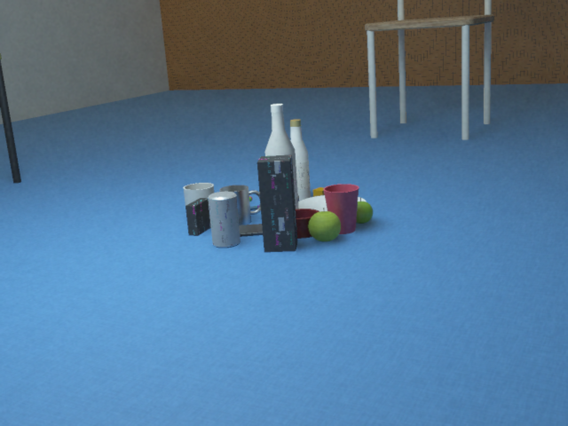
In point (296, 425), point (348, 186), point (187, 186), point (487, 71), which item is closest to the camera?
point (296, 425)

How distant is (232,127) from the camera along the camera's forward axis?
3.49 meters

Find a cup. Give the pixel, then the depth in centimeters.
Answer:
(343, 205), 165.4 centimeters

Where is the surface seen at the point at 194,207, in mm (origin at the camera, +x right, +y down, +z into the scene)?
(-219, -14, 1729)

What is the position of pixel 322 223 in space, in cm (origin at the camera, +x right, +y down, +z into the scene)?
(8.8, 2.3, 160.1)

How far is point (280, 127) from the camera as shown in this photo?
1.75m

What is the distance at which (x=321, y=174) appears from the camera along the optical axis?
2329 mm

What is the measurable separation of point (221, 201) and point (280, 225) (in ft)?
0.49

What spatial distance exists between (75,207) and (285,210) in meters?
0.85

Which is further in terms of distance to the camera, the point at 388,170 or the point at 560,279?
the point at 388,170

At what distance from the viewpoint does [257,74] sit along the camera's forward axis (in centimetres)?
528.9

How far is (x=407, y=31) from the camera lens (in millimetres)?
4677

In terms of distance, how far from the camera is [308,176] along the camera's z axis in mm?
1986

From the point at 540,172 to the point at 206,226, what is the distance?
3.462ft

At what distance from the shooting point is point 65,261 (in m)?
1.63

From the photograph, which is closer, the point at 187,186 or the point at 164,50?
the point at 187,186

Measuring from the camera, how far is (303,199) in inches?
78.33

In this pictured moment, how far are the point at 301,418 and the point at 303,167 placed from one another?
43.92 inches
